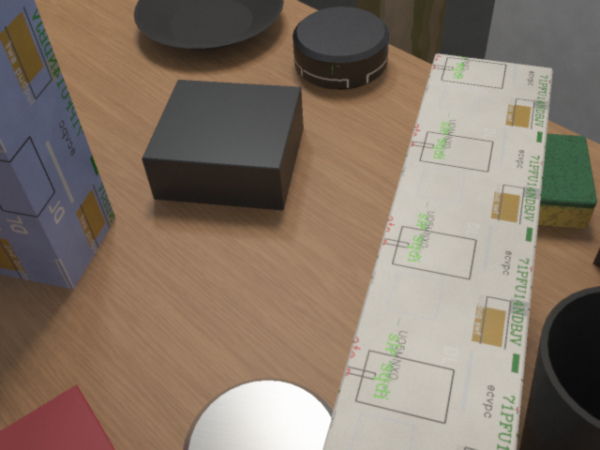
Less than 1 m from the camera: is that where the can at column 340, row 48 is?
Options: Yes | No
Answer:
Yes
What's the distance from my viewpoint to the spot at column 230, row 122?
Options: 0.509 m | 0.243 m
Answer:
0.509 m
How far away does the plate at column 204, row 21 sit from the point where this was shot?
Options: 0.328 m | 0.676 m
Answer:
0.676 m
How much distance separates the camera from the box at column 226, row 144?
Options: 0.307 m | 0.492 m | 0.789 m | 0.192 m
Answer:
0.492 m
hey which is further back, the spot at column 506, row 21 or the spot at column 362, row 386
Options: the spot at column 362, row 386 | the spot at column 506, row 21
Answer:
the spot at column 506, row 21
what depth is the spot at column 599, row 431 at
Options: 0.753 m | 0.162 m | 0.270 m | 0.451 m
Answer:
0.270 m
